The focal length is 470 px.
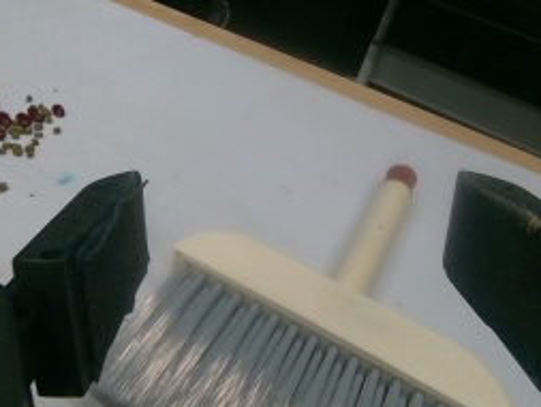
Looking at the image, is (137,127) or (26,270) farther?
(137,127)

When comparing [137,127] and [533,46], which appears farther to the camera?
[533,46]

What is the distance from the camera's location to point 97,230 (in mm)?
75

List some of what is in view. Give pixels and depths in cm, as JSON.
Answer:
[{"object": "brush", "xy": [321, 341], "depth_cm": 22.0}]

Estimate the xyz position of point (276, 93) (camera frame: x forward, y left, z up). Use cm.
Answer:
(42.7, -0.6, 10.2)

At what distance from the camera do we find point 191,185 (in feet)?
0.96

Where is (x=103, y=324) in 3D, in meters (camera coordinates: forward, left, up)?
(0.074, 0.027, -0.019)

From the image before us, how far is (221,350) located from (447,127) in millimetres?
397

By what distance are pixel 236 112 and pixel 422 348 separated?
23.4 centimetres

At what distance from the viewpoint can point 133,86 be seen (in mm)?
372

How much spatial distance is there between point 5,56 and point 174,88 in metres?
0.13

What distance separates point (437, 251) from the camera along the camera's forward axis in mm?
302

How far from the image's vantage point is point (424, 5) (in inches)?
59.34

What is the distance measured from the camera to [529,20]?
141.9cm

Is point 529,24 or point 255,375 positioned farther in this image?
point 529,24

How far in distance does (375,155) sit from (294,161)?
0.08 metres

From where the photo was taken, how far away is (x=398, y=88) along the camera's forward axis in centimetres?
168.9

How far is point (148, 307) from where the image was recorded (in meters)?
0.21
